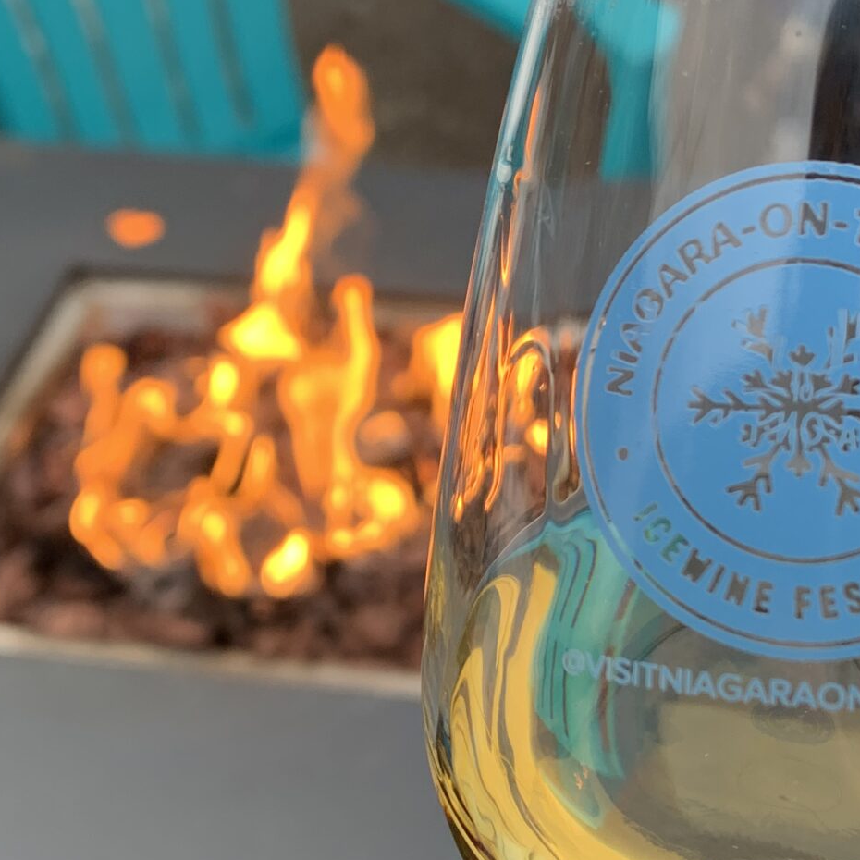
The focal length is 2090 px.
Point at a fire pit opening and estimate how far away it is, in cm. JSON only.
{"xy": [203, 457], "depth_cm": 130.2}
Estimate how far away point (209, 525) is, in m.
1.23
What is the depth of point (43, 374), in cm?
133.6
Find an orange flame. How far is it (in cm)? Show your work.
Location: (272, 404)
Edge pixels: (196, 570), (366, 82)
Apparent span = √((366 - 196)² + (570 - 82)²) = 517 px
Actual span ≈ 32.0 cm
Distance from the camera = focal length · actual span / apparent span = 2090 · 32.0 / 517 = 129.4 cm
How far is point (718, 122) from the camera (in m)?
0.65
